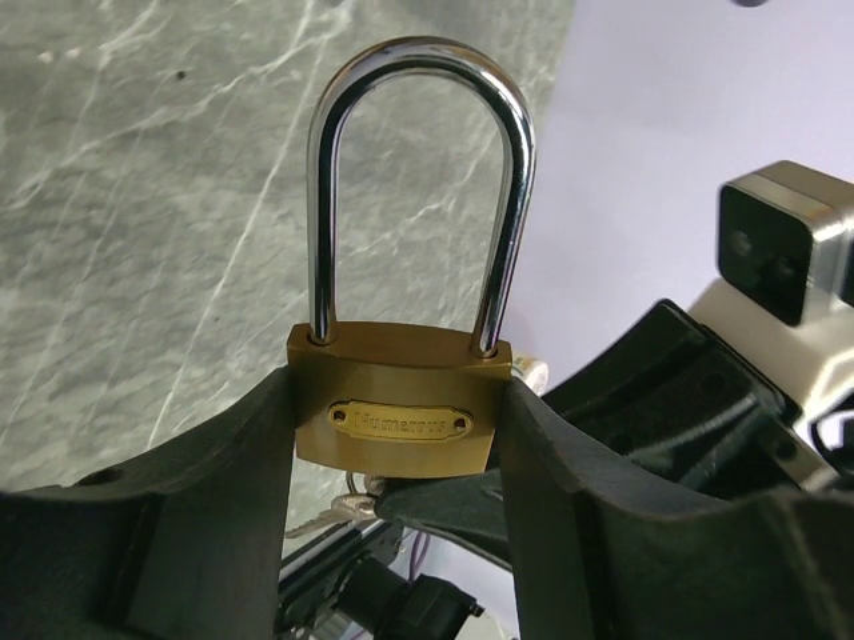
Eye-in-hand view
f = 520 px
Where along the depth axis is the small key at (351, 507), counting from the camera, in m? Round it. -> About 0.17 m
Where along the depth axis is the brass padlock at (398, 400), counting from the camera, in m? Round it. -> About 0.13 m
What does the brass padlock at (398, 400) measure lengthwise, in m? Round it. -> About 0.11 m
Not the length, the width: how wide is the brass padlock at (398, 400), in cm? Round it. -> About 5 cm
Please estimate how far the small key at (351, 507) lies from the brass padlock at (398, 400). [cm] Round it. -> About 6 cm
